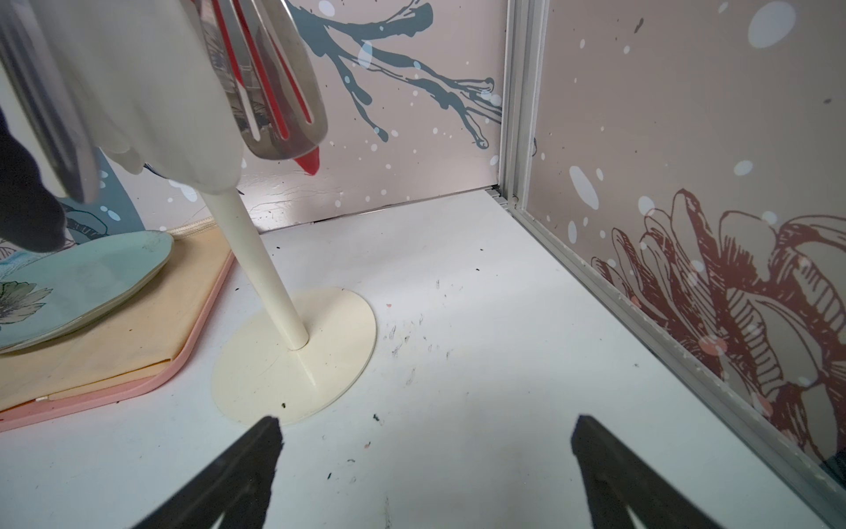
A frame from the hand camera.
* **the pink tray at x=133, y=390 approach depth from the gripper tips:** 10 cm
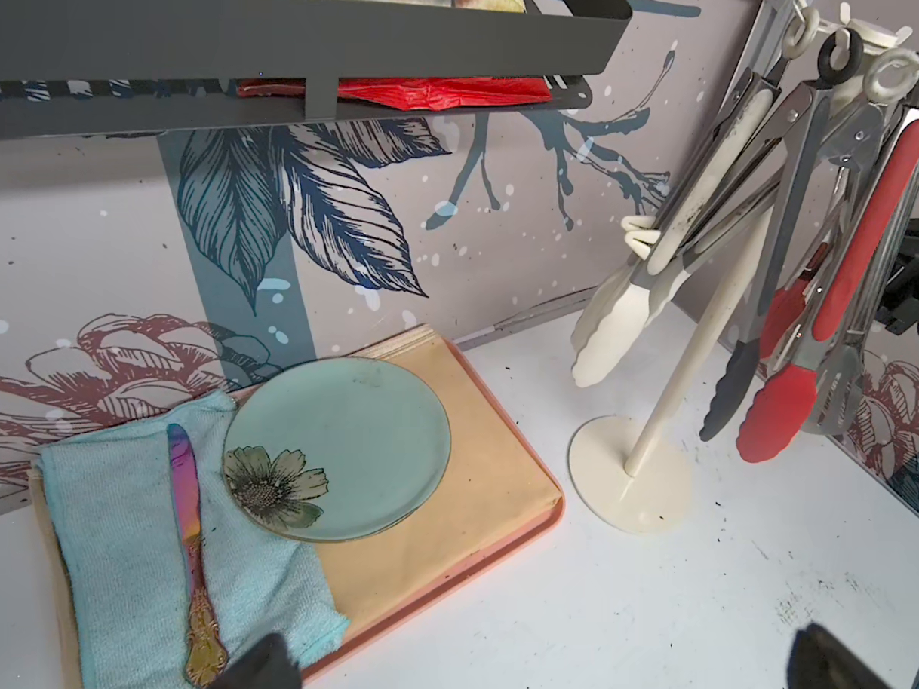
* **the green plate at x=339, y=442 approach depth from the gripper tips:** 34 cm
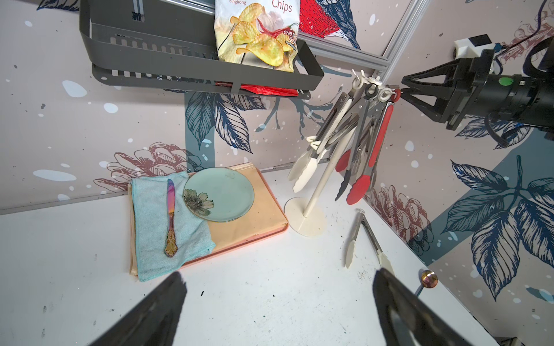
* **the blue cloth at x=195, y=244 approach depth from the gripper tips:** 25 cm
